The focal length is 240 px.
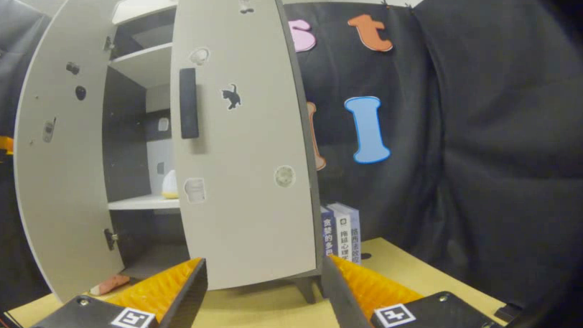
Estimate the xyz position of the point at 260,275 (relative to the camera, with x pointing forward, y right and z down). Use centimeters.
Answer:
(38.9, -5.4, 24.1)

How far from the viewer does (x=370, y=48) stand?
36.38 inches

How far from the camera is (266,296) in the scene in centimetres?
51.9

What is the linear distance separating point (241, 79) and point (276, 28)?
190 millimetres

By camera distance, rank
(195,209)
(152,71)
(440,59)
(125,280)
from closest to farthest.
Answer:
(195,209) < (125,280) < (152,71) < (440,59)

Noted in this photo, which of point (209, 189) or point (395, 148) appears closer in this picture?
point (209, 189)

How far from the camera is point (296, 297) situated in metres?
0.510

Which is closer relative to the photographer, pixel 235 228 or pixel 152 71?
pixel 235 228

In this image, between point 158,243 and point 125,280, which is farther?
point 158,243

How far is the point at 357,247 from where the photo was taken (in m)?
0.563

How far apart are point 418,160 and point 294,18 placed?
957 mm

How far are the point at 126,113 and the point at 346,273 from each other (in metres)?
0.752

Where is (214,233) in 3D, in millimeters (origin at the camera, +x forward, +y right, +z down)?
(369, -132, 139)

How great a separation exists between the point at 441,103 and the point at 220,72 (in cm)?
103.2

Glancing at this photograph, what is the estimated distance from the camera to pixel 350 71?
922 mm

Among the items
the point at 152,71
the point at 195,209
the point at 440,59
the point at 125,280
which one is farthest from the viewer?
the point at 440,59

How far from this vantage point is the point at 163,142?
70.5 centimetres

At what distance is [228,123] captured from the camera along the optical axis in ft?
1.288

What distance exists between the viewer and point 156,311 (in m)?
0.067

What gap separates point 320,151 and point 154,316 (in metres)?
0.890

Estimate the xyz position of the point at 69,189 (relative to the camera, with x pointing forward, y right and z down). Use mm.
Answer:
(300, -447, 59)

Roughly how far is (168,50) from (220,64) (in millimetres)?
262

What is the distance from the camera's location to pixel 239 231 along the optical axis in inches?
15.16
